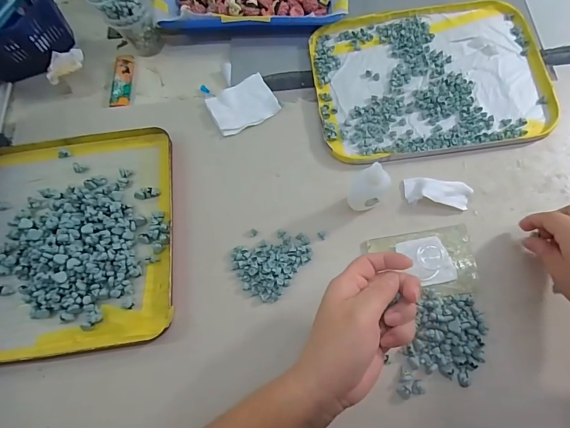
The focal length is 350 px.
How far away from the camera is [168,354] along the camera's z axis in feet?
1.180

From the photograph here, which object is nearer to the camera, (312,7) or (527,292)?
(527,292)

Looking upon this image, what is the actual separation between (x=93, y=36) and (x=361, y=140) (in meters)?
0.428

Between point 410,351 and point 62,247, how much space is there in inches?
14.38

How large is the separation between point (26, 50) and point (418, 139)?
49.3 centimetres

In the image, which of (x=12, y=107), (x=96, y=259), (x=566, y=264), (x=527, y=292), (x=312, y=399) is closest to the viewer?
(x=312, y=399)

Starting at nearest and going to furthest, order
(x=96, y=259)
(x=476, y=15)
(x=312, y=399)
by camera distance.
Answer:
(x=312, y=399)
(x=96, y=259)
(x=476, y=15)

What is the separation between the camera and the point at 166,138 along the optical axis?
0.424 metres

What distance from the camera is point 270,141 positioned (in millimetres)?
417

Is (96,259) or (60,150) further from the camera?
(60,150)

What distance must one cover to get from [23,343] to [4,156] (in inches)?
8.81

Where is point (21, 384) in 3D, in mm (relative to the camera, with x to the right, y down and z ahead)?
(-259, 169, 370)

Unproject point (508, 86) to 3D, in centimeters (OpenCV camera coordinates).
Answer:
(27.5, -15.6, 40.2)

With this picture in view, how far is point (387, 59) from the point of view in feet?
1.415

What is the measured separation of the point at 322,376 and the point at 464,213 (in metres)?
0.239

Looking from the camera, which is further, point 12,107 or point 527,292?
point 12,107

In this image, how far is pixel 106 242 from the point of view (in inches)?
15.16

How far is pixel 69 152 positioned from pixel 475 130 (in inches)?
18.92

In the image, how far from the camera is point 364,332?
0.811 ft

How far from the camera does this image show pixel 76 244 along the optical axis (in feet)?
1.260

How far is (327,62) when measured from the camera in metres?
0.438

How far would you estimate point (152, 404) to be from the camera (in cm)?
35.6

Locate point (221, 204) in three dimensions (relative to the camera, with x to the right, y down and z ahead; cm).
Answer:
(-7.0, -1.1, 39.7)
